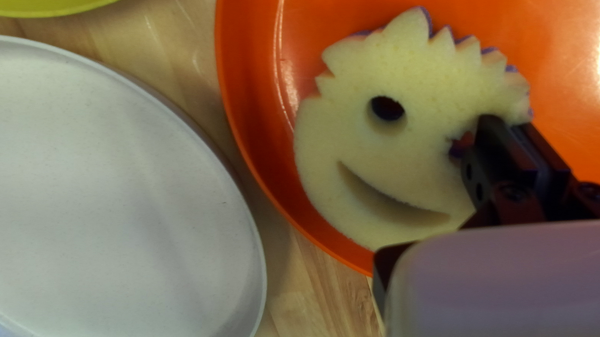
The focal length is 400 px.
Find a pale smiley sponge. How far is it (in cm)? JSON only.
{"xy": [409, 85], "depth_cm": 15.1}
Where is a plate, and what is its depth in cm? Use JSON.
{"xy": [582, 4], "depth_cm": 17.3}
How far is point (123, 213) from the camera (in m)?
0.241
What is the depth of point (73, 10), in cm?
17.2
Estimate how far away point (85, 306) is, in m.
0.276
